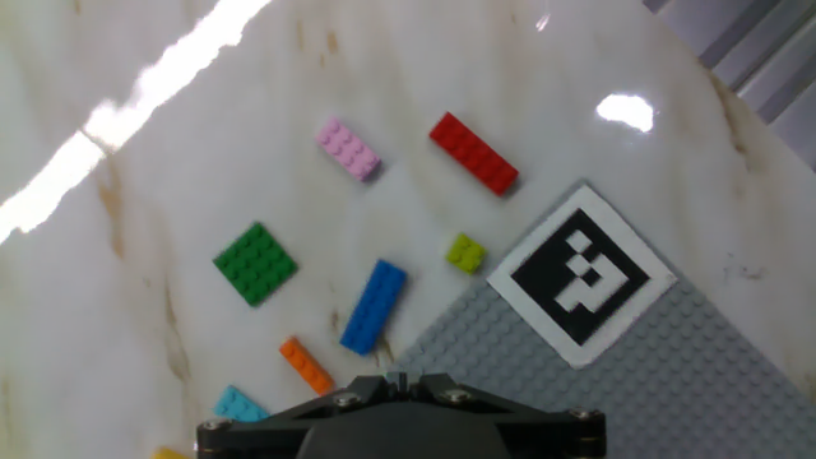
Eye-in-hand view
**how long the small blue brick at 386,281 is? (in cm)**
4.8 centimetres

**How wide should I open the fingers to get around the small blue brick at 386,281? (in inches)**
0.6 inches

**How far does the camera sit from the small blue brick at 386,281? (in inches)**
11.7 inches

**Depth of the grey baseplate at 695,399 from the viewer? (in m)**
0.295 metres

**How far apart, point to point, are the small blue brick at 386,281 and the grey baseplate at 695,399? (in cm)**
16.8 centimetres

